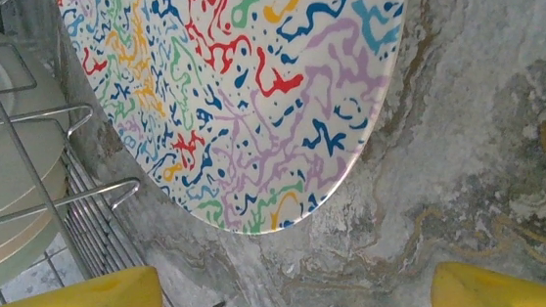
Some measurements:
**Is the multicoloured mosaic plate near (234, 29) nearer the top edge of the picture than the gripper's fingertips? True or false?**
true

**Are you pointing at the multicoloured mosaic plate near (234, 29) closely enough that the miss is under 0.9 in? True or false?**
false

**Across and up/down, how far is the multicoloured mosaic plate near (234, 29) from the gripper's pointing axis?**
left by 0.9 in, up by 1.9 in

